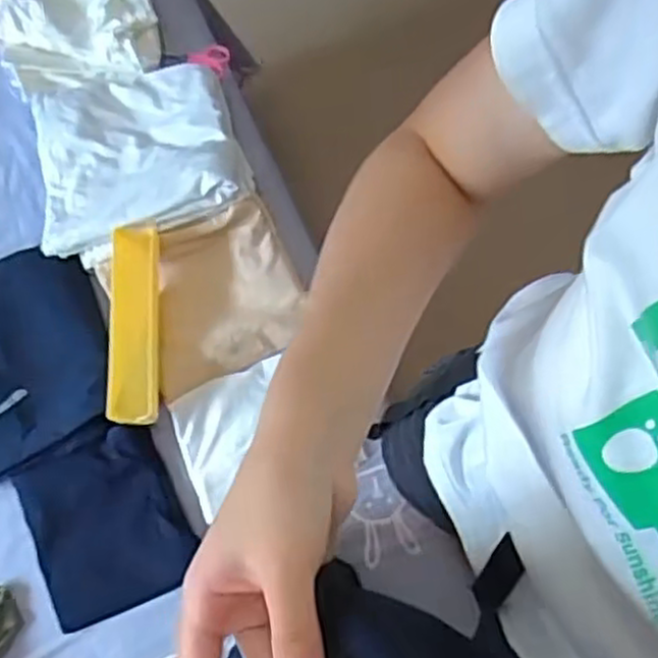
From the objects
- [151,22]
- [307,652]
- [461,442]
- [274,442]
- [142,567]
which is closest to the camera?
[307,652]

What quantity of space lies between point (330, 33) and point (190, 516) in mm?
1252

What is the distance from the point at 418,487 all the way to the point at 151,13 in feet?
2.641

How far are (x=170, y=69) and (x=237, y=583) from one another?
0.940 m

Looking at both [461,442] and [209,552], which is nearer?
[209,552]

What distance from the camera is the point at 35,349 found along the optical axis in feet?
3.368

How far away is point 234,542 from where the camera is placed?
30.9cm

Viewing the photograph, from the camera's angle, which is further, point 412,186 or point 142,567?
point 142,567

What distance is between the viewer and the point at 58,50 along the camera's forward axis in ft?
3.834

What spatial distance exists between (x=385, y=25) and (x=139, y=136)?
2.979ft

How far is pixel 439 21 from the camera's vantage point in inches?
72.93

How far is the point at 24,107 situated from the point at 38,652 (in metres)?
0.752

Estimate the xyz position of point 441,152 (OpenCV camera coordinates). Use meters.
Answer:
(0.059, -0.089, 0.413)

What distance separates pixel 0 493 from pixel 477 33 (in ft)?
4.890

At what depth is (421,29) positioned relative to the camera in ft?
6.067

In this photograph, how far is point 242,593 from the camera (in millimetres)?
309

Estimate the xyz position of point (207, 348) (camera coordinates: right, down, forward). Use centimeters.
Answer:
(-15.7, 2.9, 101.4)

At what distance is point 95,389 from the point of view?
102.4 centimetres

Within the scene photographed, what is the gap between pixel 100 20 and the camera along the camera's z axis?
3.858ft

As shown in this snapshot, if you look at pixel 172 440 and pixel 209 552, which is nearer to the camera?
pixel 209 552

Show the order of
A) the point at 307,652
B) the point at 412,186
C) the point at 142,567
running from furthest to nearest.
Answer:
the point at 142,567 > the point at 412,186 > the point at 307,652

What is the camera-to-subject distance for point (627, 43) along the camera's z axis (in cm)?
27.7

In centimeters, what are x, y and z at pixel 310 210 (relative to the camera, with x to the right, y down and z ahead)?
(-4.5, -28.9, 200.6)
